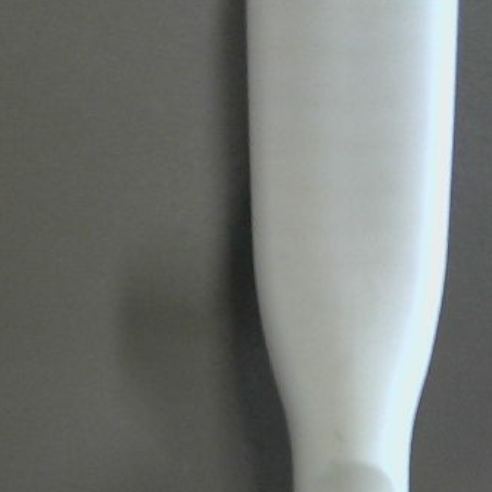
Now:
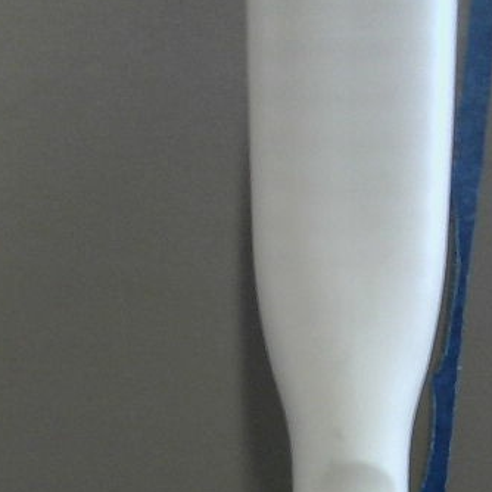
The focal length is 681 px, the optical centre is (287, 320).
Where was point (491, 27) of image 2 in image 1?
out of view
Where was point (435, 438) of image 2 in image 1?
out of view
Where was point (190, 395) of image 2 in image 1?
out of view
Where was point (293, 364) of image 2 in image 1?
moved
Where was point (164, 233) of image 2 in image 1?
out of view
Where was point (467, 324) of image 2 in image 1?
out of view
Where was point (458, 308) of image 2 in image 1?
out of view
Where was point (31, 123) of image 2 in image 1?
out of view
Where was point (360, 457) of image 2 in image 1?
moved
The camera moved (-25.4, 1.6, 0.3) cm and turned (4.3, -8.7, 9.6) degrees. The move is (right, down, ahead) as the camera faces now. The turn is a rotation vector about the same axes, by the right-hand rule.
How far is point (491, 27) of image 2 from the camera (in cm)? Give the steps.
Match in image 1: out of view, so can't triangulate
Estimated depth ≈ 22.4 cm
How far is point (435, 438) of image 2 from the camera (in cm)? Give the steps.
Match in image 1: out of view, so can't triangulate
Estimated depth ≈ 24.1 cm
